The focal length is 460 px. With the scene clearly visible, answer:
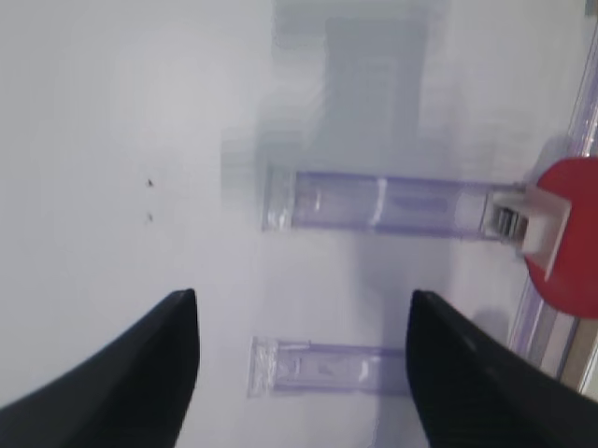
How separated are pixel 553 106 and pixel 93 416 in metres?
0.265

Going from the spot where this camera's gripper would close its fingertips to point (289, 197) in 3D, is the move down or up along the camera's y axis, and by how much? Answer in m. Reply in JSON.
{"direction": "up", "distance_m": 0.031}

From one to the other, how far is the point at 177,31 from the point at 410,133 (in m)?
0.133

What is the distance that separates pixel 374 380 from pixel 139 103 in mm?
220

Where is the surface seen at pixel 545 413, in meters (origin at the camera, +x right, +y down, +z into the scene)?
(0.035, 0.030, 0.066)

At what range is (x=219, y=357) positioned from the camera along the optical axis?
285 mm

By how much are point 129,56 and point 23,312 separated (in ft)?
0.526

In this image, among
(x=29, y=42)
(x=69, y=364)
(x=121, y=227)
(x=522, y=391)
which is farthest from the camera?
(x=69, y=364)

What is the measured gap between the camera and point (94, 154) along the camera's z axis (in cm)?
24.5

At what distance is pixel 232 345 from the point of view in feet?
0.930

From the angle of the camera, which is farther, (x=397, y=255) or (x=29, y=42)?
(x=397, y=255)

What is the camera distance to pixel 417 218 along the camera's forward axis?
267 mm

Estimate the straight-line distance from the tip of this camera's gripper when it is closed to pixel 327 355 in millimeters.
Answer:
183

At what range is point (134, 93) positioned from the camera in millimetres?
237

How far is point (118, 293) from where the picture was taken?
268mm

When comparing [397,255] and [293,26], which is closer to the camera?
[293,26]

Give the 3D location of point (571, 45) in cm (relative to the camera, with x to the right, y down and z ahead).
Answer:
(14.3, -8.4, 24.4)

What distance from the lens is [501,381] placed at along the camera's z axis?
0.076 metres

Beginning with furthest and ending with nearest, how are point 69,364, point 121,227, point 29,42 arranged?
point 69,364 > point 121,227 > point 29,42

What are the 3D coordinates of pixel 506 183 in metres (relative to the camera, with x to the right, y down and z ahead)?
(0.119, -0.012, 0.264)

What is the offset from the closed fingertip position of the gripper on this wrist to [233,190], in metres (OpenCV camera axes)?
(-0.038, -0.035, 0.134)

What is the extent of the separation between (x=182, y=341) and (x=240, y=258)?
0.163 meters

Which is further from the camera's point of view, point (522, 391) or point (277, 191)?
point (277, 191)

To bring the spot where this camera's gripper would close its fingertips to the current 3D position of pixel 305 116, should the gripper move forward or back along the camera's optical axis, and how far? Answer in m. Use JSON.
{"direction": "forward", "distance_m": 0.125}

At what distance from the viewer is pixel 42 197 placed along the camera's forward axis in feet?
0.819

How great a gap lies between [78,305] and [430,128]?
0.226m

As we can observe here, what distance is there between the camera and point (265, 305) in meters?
0.277
